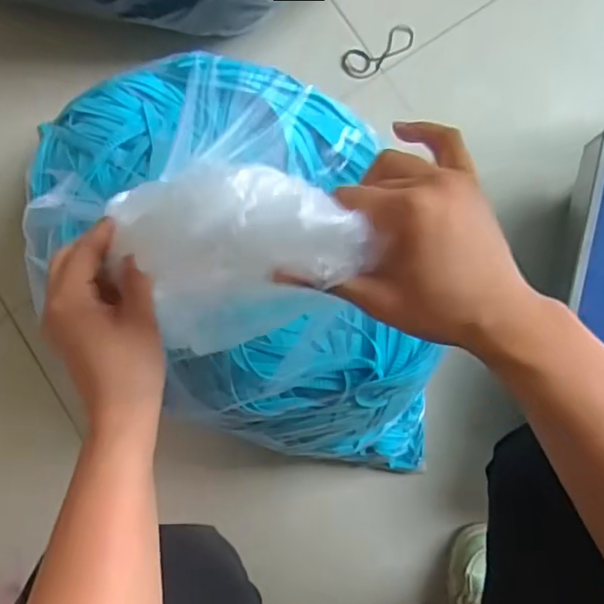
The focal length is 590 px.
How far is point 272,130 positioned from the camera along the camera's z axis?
569mm

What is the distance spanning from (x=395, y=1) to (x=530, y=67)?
0.21 m

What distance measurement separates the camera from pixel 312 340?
576 mm

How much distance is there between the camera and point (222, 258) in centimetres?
30.1

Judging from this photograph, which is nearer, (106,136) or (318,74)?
(106,136)

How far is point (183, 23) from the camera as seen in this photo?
0.74 m

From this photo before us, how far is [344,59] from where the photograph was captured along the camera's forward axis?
0.81m

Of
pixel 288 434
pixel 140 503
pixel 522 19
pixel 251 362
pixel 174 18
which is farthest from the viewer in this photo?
pixel 522 19

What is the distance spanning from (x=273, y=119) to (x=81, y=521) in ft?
1.33

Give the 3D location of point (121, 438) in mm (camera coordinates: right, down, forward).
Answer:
(-110, 84, 360)

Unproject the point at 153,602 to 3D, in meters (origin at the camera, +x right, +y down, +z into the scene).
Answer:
(-0.091, 0.184, 0.360)

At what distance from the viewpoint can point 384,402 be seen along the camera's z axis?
623mm

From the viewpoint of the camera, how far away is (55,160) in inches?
24.51

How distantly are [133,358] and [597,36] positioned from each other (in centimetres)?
81.2

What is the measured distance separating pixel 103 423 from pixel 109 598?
0.10 meters

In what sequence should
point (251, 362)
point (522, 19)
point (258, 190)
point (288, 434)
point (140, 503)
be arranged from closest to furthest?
point (258, 190) → point (140, 503) → point (251, 362) → point (288, 434) → point (522, 19)

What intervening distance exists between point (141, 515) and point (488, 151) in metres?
0.65

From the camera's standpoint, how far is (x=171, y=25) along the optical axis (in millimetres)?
741

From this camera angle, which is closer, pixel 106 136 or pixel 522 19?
pixel 106 136

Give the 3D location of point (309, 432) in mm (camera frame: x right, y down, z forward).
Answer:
(8, 144, 647)

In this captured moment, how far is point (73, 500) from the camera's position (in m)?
0.35

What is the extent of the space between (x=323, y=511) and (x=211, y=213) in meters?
0.61

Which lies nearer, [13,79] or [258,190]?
[258,190]
